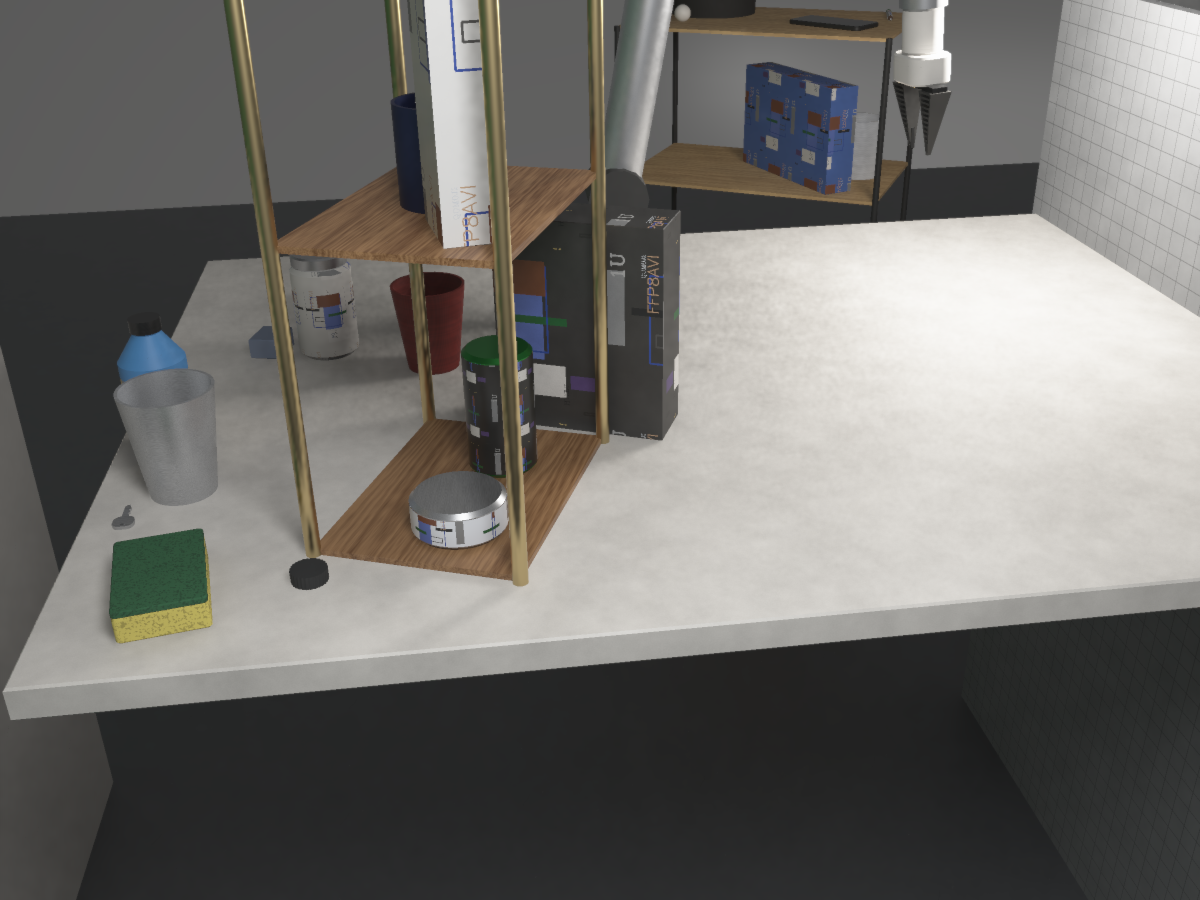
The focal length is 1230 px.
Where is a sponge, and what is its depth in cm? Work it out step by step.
Pixel: (160, 586)
Edge pixels: (110, 594), (209, 577)
Size in the image = √((209 - 110)² + (594 - 577)²) = 100 px
Physical size ≈ 7.5 cm
Distance from the camera = focal length × physical size / size in the image = 1230 × 7.5 / 100 = 92.2 cm
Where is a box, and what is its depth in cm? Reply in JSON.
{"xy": [632, 319], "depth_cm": 118.7}
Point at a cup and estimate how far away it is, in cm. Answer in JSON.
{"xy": [438, 319], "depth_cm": 135.8}
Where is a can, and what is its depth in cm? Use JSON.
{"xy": [458, 510], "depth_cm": 103.8}
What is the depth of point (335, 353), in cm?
143.1
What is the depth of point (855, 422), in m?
1.267
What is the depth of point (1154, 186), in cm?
158.6
